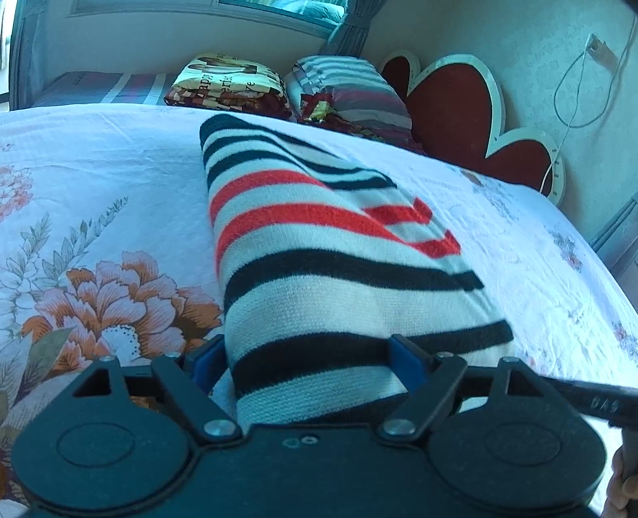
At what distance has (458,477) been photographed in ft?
0.136

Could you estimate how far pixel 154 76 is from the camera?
1.223 meters

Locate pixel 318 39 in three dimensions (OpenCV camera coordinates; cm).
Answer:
(0.7, -132.3, 147.7)

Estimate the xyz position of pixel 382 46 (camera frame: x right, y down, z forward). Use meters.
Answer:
(0.414, -1.370, 1.572)

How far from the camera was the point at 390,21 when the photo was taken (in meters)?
1.440

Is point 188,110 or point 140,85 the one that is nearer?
point 188,110

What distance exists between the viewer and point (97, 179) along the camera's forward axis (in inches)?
8.49

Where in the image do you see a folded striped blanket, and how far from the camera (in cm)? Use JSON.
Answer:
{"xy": [352, 90], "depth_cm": 119.0}

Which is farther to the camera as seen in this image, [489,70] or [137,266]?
[489,70]

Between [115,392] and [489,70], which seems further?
[489,70]

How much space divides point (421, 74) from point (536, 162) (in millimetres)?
877

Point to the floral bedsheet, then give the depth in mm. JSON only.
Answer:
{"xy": [94, 188], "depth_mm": 207}

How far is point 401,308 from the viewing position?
162mm

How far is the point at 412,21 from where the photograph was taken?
4.775 feet

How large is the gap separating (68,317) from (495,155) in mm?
1416

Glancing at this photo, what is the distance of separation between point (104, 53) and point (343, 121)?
1386 mm

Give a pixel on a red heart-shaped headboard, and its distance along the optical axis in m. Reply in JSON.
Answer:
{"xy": [453, 109], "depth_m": 1.273}

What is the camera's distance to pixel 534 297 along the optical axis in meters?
0.348

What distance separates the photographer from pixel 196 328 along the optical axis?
0.163 meters

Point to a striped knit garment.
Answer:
(319, 251)

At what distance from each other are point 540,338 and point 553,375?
0.052m
